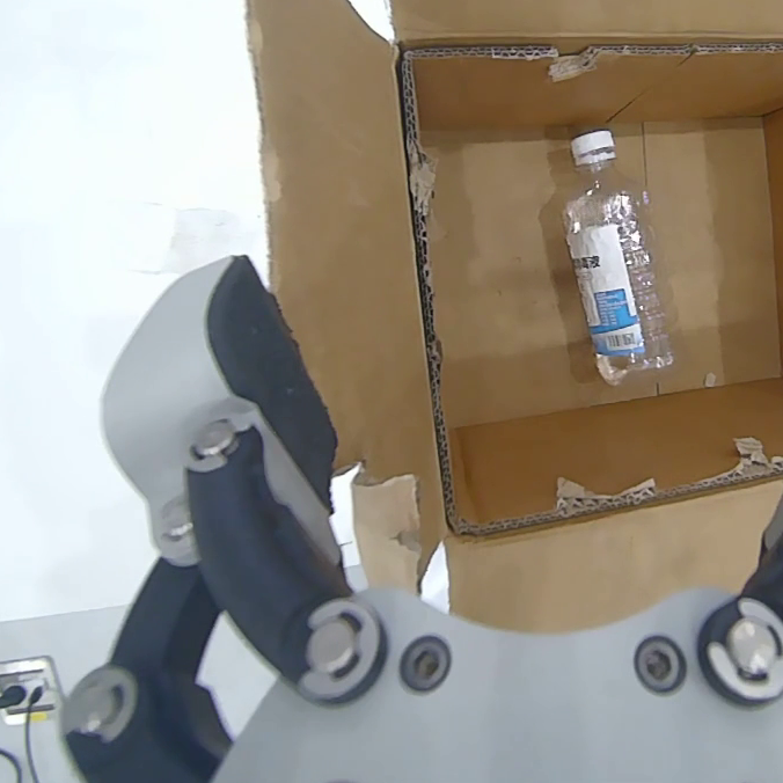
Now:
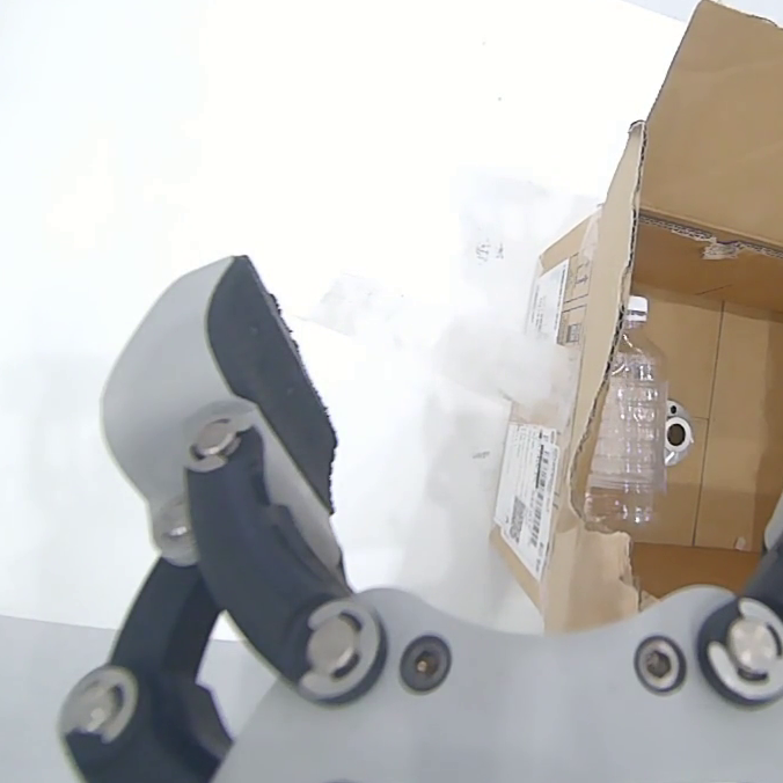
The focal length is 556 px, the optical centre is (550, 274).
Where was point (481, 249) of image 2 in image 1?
hidden
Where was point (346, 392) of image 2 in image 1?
hidden
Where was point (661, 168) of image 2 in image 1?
out of view
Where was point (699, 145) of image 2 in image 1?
out of view
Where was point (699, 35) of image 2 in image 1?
out of view
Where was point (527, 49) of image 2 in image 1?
out of view
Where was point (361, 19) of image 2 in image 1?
out of view
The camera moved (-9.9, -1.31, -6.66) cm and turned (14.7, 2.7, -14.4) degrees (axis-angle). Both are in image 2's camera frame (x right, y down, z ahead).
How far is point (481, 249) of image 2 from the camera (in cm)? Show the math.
Match in image 1: hidden, so can't triangulate
Depth by eye ≈ 47.1 cm
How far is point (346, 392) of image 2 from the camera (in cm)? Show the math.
Match in image 1: hidden, so can't triangulate
Depth by eye ≈ 42.4 cm
